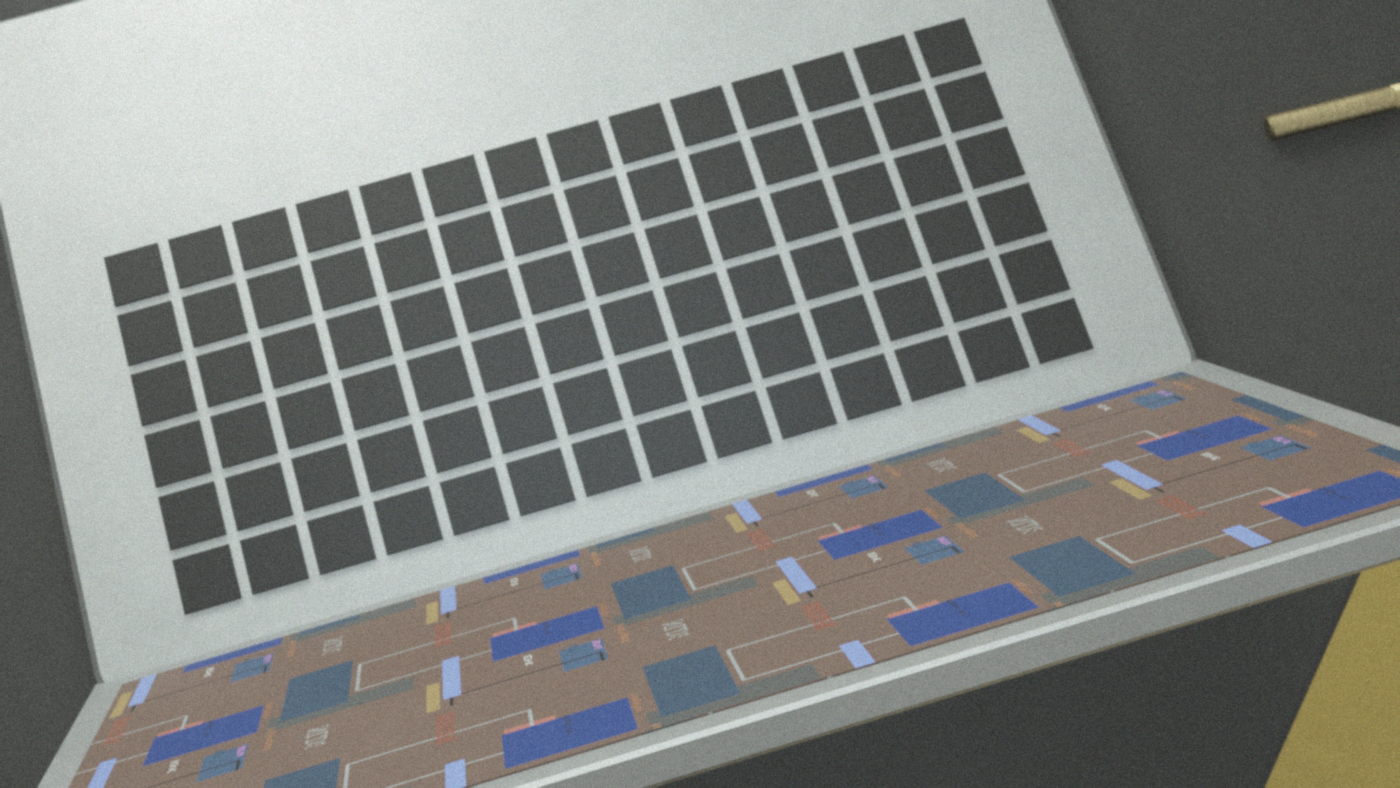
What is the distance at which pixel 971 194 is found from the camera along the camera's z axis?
0.641 meters

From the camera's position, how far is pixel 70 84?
0.660m

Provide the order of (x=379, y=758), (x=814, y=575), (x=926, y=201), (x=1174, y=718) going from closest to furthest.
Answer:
(x=379, y=758), (x=814, y=575), (x=1174, y=718), (x=926, y=201)

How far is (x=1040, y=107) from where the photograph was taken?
2.134 ft

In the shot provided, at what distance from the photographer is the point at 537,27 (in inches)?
26.11

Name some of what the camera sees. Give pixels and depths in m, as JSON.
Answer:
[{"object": "laptop", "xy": [611, 383], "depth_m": 0.622}]

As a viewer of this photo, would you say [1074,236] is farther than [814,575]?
Yes

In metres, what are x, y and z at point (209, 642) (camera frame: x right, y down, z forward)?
(-0.133, 0.068, 0.600)

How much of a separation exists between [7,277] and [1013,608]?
350 millimetres

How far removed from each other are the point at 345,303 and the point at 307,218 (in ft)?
0.097

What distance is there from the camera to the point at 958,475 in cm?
56.2

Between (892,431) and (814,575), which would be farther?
(892,431)

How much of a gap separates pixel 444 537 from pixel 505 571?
24 millimetres

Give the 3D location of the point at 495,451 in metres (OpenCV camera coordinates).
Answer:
(-0.057, 0.016, 0.617)

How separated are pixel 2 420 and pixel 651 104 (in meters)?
0.209

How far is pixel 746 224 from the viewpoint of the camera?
25.14 inches

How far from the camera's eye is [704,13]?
664 millimetres

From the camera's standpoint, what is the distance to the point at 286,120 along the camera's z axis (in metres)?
0.654
